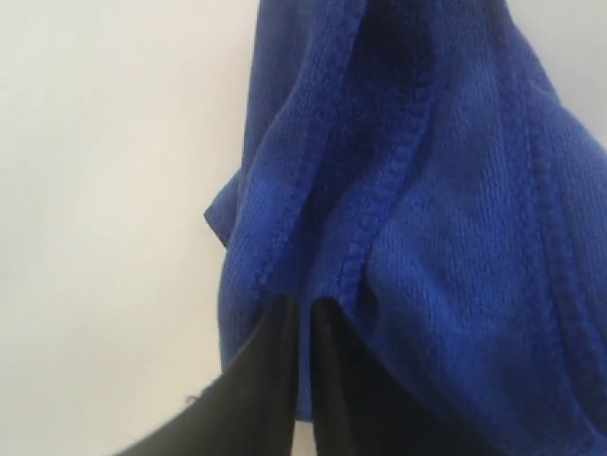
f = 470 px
> How far is the spot at x=154, y=118 from where the picture was taken? In centimeters, please. Answer in a sentence.
The spot at x=154, y=118 has a depth from the camera of 25.3 cm.
> depth from camera for the spot at x=492, y=107
In centimeters, please. Answer in a sentence.
The depth of the spot at x=492, y=107 is 12.6 cm.
> Which is closer to the camera if you compare the spot at x=97, y=46 and the spot at x=514, y=238? Answer in a sentence.
Of the two, the spot at x=97, y=46 and the spot at x=514, y=238, the one nearest the camera is the spot at x=514, y=238.
> Between the spot at x=23, y=268 and the spot at x=211, y=198, which is further from where the shot was taken? Answer in a sentence.
Depth comparison of the spot at x=211, y=198 and the spot at x=23, y=268: the farther is the spot at x=23, y=268.
> what depth is the spot at x=409, y=84 at
In centimeters, please. Answer in a sentence.
The spot at x=409, y=84 has a depth from the camera of 13.6 cm.
